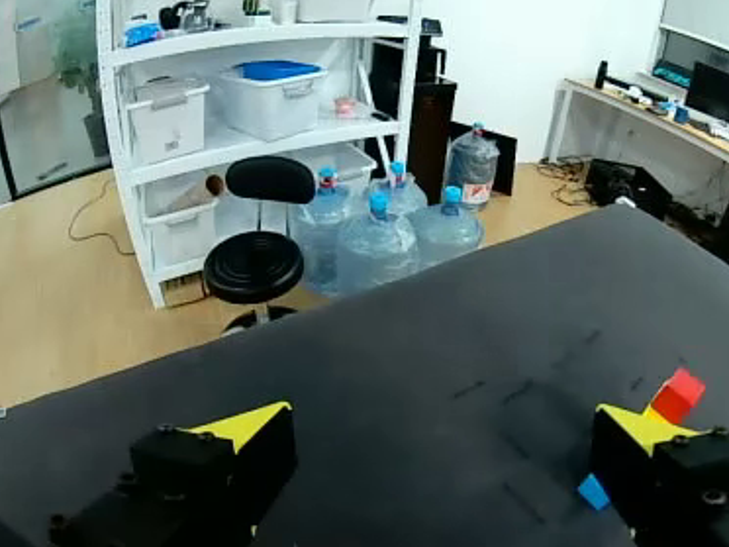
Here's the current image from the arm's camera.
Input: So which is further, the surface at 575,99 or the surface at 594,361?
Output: The surface at 575,99 is the more distant one.
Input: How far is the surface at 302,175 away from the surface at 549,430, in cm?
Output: I'd say 102.3cm.
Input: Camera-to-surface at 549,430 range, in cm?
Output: Around 35.2cm.
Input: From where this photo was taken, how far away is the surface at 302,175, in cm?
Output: About 120.0cm.
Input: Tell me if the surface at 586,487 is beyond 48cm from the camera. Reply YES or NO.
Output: NO
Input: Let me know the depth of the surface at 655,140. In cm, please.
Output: 227.9cm.
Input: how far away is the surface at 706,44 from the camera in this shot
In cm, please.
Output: The camera is 180.6cm from the surface at 706,44.
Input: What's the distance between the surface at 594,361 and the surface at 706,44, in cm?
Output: Just about 303.6cm.
